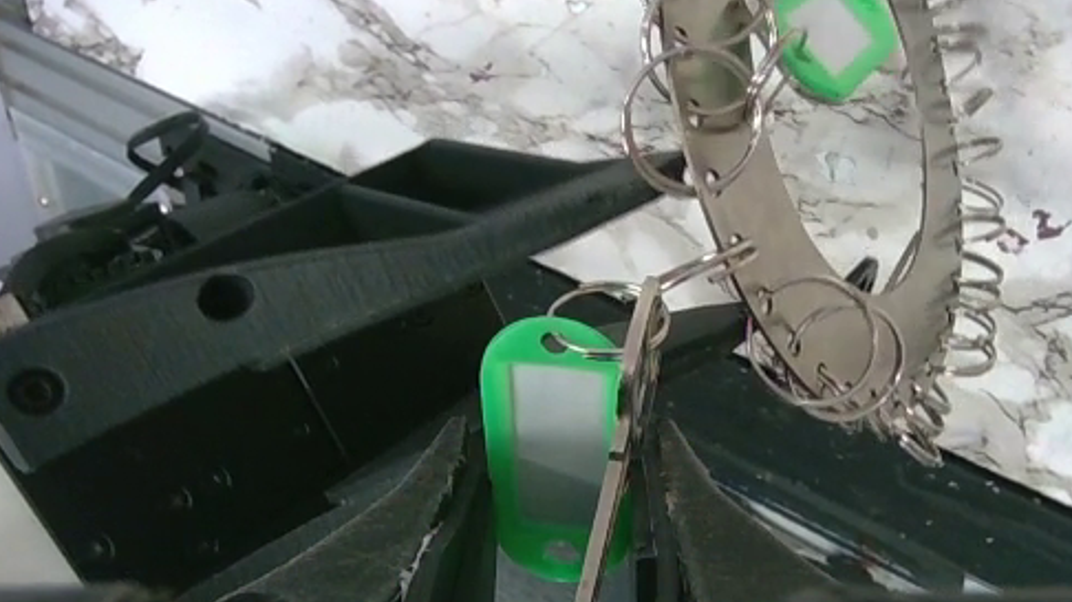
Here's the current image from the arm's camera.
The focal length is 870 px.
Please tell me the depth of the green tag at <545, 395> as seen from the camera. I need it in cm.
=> 12.1
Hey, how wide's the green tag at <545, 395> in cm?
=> 1.7
